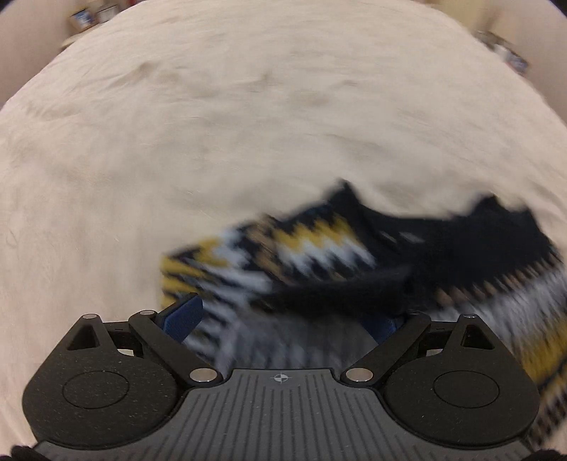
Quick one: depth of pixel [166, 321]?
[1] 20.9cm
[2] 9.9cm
[2]
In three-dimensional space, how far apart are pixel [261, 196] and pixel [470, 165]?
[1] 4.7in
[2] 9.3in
[2]
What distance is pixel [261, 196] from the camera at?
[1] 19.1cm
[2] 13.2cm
[1]
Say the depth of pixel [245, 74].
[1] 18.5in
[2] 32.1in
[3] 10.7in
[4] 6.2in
[3]
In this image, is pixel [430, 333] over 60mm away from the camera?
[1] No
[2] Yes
[2]
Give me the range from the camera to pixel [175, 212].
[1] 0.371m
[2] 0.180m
[2]
